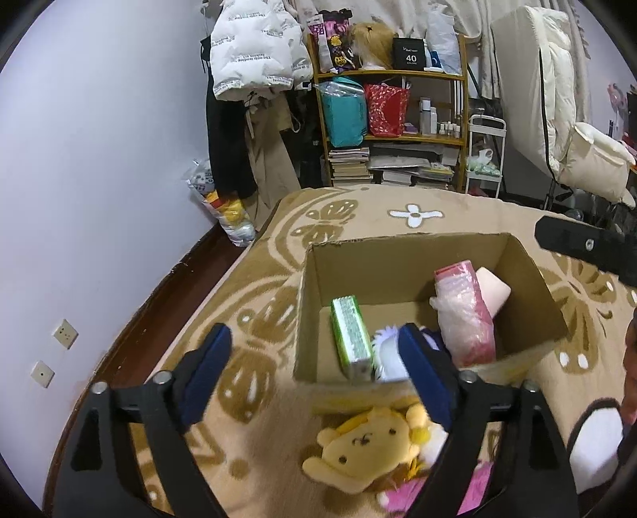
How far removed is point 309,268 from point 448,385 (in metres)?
0.179

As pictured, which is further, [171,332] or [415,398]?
[171,332]

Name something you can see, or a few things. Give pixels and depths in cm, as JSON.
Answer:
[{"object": "cardboard box", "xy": [402, 255], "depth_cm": 24.8}, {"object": "green tissue pack", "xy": [350, 338], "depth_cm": 21.7}, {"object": "yellow plush bear", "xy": [364, 446], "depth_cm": 15.2}]

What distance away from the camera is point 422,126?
3.231 ft

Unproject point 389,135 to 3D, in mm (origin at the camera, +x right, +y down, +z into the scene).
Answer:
(338, -569, 983)

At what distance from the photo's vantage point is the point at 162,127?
80.6 centimetres

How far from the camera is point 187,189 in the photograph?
1031 mm

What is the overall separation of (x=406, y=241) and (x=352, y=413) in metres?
0.180

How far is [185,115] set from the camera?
896 mm

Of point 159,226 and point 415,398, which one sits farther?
point 159,226

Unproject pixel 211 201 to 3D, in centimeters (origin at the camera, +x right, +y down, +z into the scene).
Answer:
(-47.1, -26.6, 102.3)

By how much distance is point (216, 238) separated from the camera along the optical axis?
1.264 metres

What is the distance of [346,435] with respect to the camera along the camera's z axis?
17.0cm

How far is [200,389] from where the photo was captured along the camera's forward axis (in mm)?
70

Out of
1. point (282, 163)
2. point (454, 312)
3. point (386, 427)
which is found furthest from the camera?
point (282, 163)

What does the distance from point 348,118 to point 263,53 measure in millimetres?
468

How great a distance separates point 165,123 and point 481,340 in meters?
1.235

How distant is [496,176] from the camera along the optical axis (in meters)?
0.872
